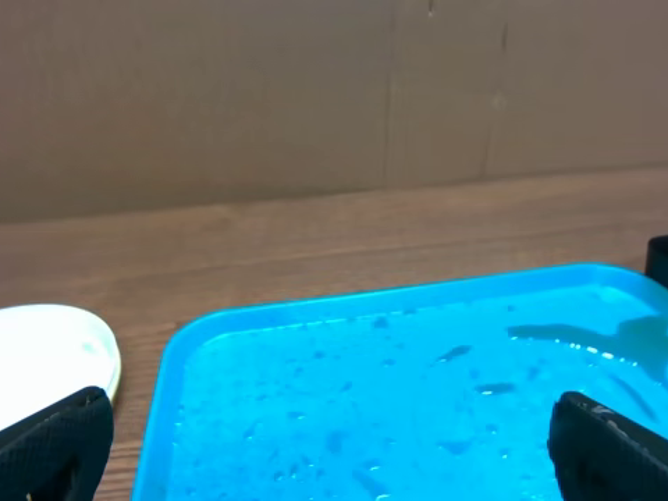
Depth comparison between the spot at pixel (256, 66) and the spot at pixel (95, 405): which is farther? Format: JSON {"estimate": "spot at pixel (256, 66)"}
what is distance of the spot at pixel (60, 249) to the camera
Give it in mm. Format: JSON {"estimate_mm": 510}
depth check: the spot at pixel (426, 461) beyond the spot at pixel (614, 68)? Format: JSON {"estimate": false}
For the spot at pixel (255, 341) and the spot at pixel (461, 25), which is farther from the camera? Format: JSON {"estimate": "spot at pixel (461, 25)"}
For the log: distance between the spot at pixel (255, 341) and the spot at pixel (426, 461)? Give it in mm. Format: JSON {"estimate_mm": 160}
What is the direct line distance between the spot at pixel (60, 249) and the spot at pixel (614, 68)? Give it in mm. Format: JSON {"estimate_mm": 721}
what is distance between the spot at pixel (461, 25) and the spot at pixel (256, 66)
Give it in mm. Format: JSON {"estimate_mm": 246}
